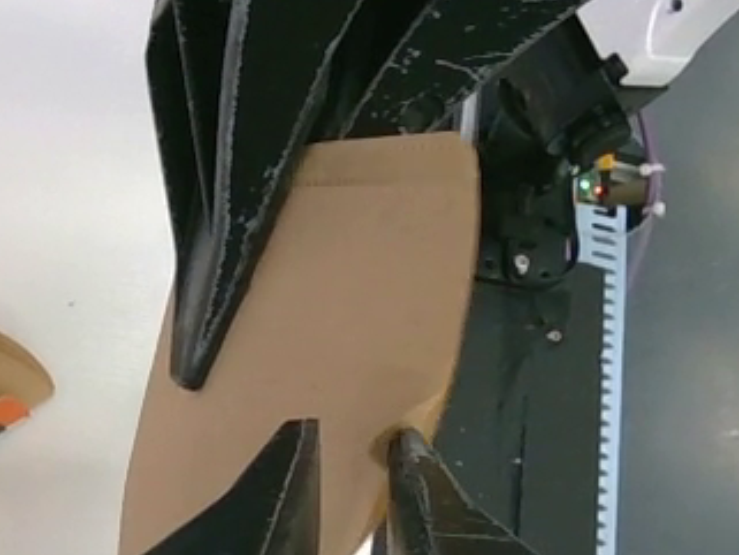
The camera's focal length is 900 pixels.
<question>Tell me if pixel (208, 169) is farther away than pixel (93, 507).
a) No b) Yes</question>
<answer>a</answer>
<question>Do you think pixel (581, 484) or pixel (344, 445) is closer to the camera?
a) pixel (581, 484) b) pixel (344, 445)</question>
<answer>b</answer>
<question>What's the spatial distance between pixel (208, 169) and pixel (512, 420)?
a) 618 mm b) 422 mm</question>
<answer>b</answer>
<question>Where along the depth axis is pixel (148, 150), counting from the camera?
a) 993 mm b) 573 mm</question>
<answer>b</answer>
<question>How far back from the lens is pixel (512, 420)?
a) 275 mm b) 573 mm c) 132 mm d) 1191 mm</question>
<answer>b</answer>
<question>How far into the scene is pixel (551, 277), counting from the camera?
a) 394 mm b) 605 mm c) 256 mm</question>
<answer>b</answer>
